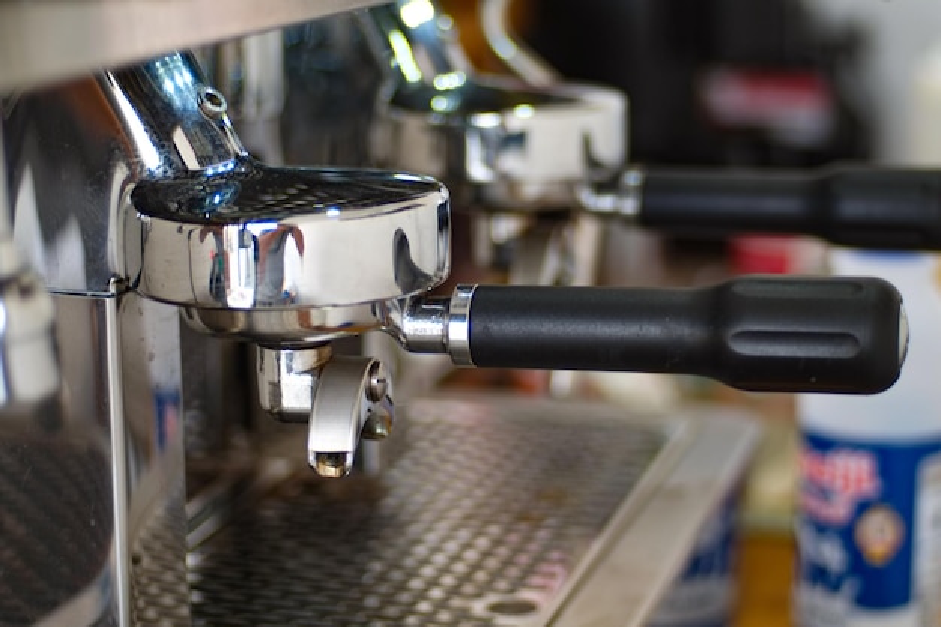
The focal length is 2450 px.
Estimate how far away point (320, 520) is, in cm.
93.0
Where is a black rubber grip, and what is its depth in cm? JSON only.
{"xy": [701, 331], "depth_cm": 70.2}
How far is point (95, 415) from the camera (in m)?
0.71
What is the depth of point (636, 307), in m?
0.70
